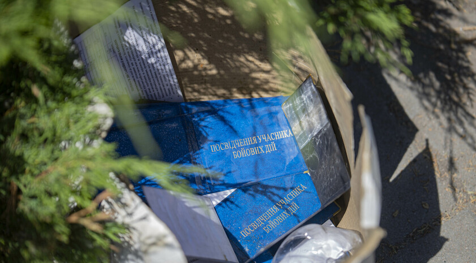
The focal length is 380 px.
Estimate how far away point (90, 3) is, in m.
0.25
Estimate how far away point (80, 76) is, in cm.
27.1
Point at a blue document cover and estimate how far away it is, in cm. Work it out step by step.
Pixel: (222, 142)
Edges: (109, 133), (297, 147)
Span in pixels = √((297 - 109)² + (147 - 133)²) = 189 px
True span ≈ 18.5 cm
Distance from the camera = focal length · true span / span in pixels = 380 · 18.5 / 189 = 37.2 cm
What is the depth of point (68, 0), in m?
0.24
